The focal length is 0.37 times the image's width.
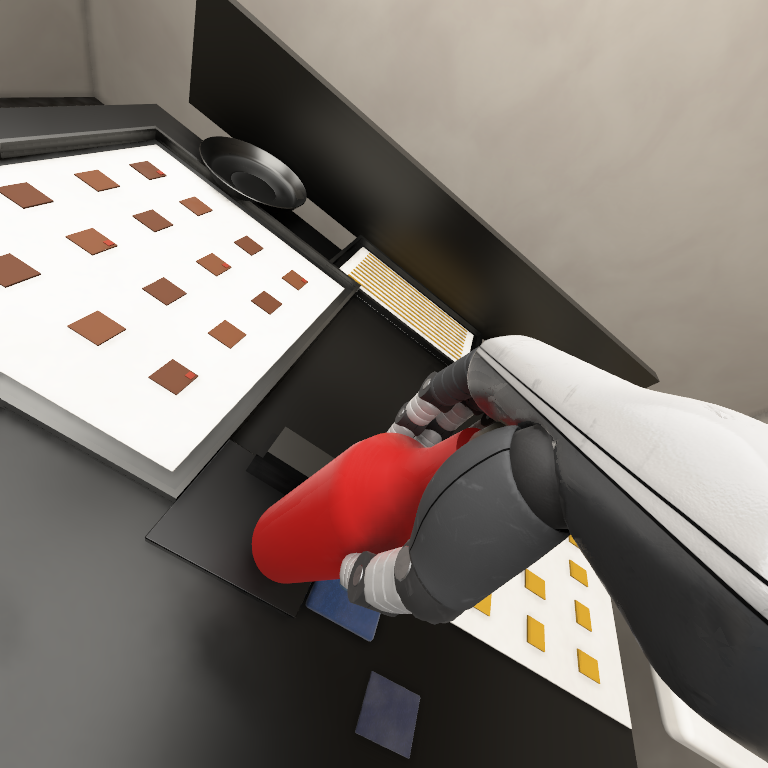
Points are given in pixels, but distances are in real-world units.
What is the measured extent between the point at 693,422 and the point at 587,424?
20 mm

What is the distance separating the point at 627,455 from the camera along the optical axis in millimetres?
73

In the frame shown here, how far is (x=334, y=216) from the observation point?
41.36 inches

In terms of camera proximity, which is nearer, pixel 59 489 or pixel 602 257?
pixel 59 489

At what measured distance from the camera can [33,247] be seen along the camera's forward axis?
19.81 inches

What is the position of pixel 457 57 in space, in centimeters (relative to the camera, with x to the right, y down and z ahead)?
(28.8, -127.8, 124.2)

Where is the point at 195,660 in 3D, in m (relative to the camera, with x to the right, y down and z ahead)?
(-0.224, 0.328, 0.376)

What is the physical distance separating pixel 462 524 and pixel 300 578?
0.25 meters

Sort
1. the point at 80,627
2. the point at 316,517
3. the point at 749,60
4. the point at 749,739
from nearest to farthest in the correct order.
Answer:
the point at 749,739 → the point at 316,517 → the point at 80,627 → the point at 749,60

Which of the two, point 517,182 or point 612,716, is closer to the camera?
point 612,716

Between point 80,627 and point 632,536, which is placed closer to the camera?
point 632,536

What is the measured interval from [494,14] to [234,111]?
101.1cm

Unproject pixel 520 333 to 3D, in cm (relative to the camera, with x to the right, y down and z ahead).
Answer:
(47.6, -17.6, 110.7)

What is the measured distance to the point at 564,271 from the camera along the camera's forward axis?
5.269ft

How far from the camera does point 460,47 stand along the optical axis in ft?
4.01

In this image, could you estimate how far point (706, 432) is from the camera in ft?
0.21

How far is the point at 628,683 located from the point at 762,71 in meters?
2.53

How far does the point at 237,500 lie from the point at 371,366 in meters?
0.43

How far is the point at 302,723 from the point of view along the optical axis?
0.40m

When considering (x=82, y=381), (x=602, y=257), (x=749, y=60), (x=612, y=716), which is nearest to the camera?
(x=82, y=381)

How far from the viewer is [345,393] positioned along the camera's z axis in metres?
0.70

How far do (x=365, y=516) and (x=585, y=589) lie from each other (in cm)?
87.2

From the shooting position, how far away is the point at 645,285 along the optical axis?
1.53 metres
